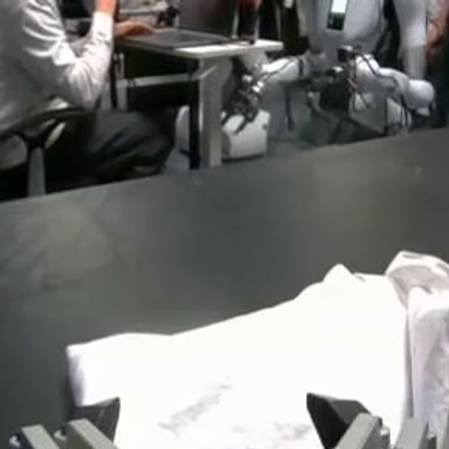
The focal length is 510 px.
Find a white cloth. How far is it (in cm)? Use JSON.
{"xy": [397, 341], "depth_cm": 31.7}
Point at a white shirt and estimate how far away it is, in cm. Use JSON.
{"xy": [34, 71], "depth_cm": 139.3}
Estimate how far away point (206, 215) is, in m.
0.545
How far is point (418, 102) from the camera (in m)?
1.736
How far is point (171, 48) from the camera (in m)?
1.525
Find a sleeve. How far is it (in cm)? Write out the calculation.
Position in the image: (68, 71)
Edge pixels: (14, 42), (109, 63)
Size in pixels = sqrt((109 - 14)^2 + (63 - 42)^2) = 97 px
Real size ≈ 25.7 cm
Distance from the camera = focal length * real size / size in pixels = 510 * 25.7 / 97 = 135.1 cm
